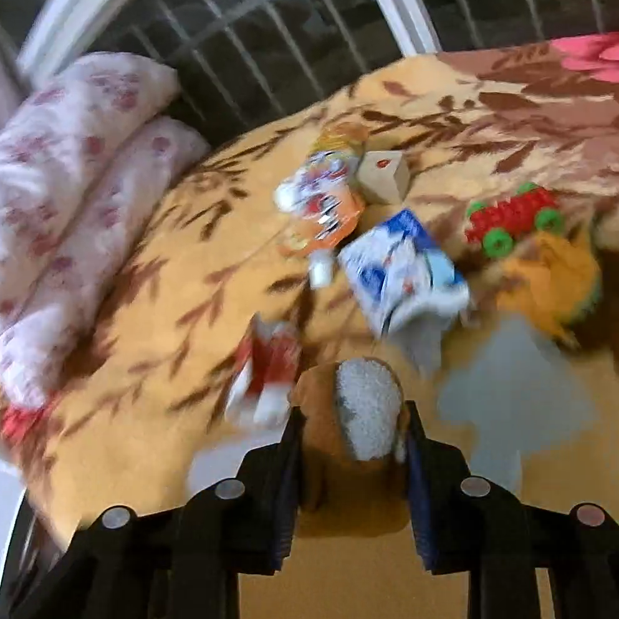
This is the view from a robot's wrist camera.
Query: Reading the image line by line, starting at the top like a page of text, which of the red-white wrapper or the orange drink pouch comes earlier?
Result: the orange drink pouch
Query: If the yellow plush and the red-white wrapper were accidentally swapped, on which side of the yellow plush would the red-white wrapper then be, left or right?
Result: right
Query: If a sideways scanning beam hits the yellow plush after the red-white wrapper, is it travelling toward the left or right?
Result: right
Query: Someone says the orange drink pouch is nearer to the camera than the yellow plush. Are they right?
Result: no
